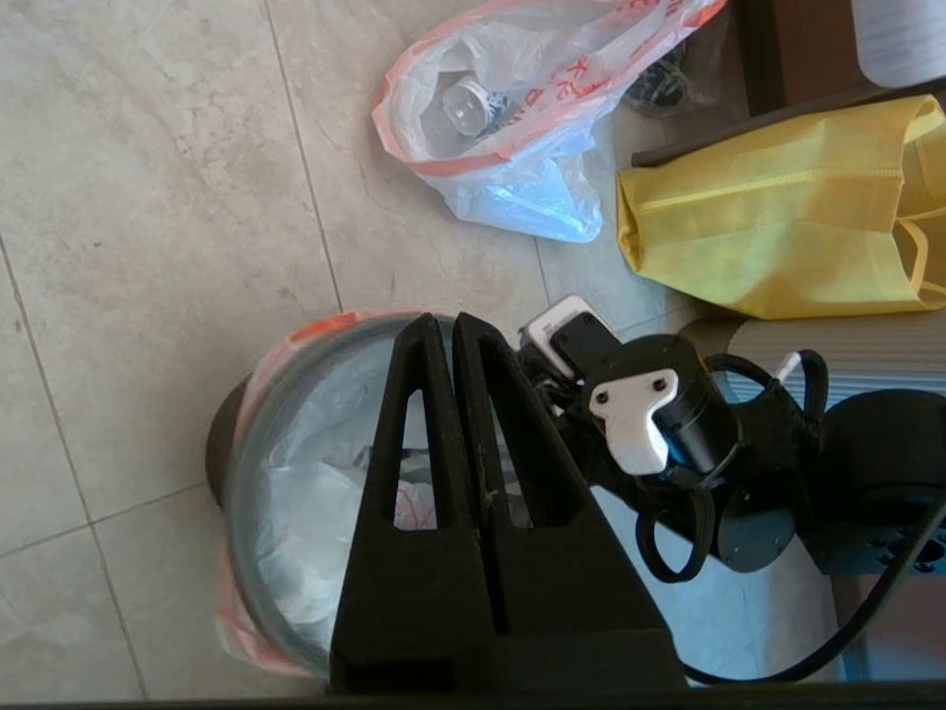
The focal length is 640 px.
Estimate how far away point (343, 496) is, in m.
0.428
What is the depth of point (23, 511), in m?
0.578
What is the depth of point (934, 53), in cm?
58.3
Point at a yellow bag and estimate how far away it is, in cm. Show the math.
Location: (797, 218)
Edges: (783, 121), (816, 317)
Apparent size = sqrt((816 - 783)**2 + (317 - 121)**2) = 199 px
Physical size ~ 24.8 cm
Depth = focal length * physical size / apparent size = 640 * 24.8 / 199 = 79.8 cm
